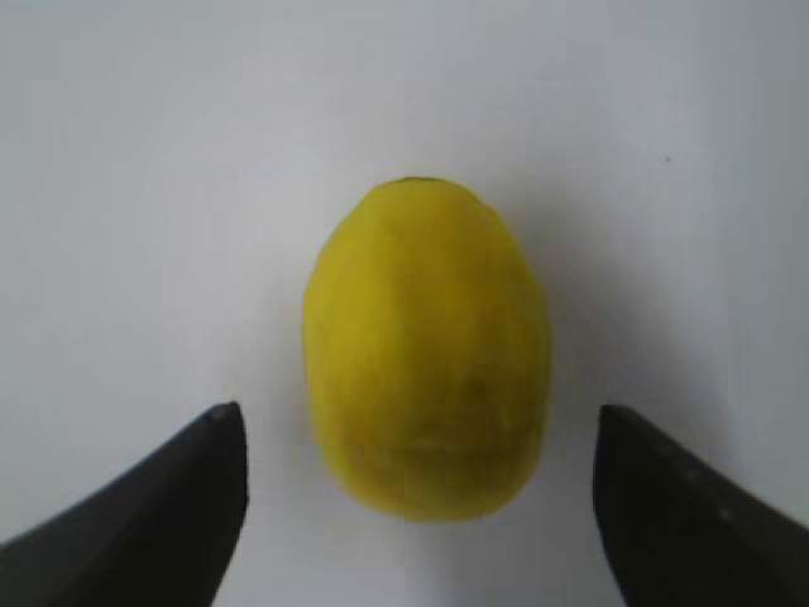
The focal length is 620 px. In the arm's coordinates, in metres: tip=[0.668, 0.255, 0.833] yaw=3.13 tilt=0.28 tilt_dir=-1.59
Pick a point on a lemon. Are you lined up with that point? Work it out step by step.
Lemon: pixel (427, 348)
Going straight down, the gripper lands at: (417, 415)
Offset right in the picture ≈ 0.001 m
Offset up in the picture ≈ 0.023 m
Picture right, in the arm's axes = (cos(yaw), sin(yaw)) = (cos(3.13), sin(3.13)) = (-1.000, 0.012)
Picture up, in the arm's axes = (-sin(yaw), cos(yaw)) = (-0.012, -1.000)
Move = offset right * picture right + offset up * picture up = 0.001 * (-1.000, 0.012) + 0.023 * (-0.012, -1.000) = (-0.001, -0.023) m
Target = tip + move = (0.668, 0.255) + (-0.001, -0.023) = (0.667, 0.232) m
Length of the move = sqrt((-0.001)^2 + (-0.023)^2) = 0.023 m
Lined up (within 0.02 m)? 0.023 >= 0.02, so no
